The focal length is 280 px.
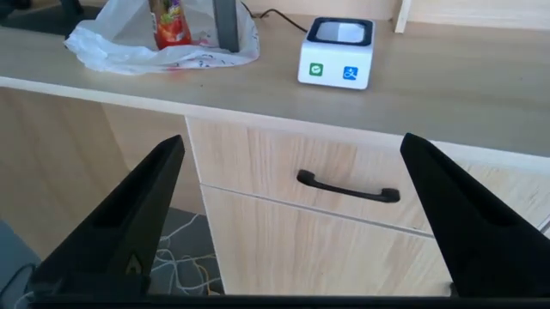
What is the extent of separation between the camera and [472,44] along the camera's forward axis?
20.37 inches

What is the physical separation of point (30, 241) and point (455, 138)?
1289mm

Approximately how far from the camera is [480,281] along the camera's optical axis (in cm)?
7.6

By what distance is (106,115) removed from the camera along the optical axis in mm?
1128

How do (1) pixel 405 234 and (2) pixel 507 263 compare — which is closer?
(2) pixel 507 263

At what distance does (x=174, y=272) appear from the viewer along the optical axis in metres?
1.150

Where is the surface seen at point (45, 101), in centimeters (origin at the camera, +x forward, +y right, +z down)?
(91.6, -74.9, -18.0)

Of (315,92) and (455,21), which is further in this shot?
(455,21)

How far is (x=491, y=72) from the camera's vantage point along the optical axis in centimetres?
42.6

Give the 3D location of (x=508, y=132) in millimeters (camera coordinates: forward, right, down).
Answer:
(309, 264, -26)

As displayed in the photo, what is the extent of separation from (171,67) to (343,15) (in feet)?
1.510

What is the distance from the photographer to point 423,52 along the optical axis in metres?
0.482

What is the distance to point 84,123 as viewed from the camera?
106.2cm

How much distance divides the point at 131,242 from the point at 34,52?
1.998 ft

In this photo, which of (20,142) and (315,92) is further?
(20,142)

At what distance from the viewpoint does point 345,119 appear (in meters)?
0.326

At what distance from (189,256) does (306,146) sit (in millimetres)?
1040

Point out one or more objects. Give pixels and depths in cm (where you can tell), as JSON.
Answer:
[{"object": "scanner", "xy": [338, 52], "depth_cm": 35.5}, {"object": "black handle", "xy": [348, 191], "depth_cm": 35.6}, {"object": "bag", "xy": [113, 47]}]
